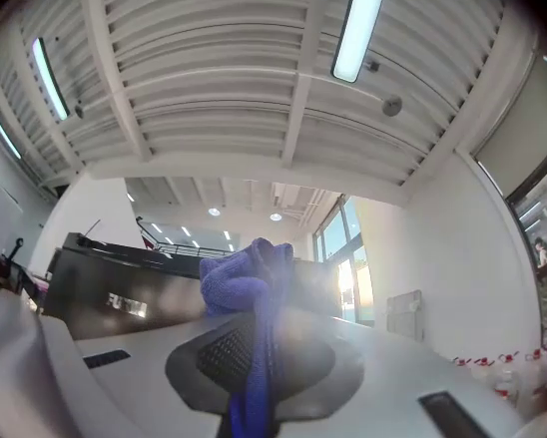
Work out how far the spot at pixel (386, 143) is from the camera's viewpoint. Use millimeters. Around 1563mm.
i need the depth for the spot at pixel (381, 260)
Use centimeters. About 236.7cm from the camera.
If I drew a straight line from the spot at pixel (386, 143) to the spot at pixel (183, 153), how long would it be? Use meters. roughly 2.621m
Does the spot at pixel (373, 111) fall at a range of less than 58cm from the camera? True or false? False.
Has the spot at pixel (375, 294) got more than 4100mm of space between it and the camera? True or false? False.
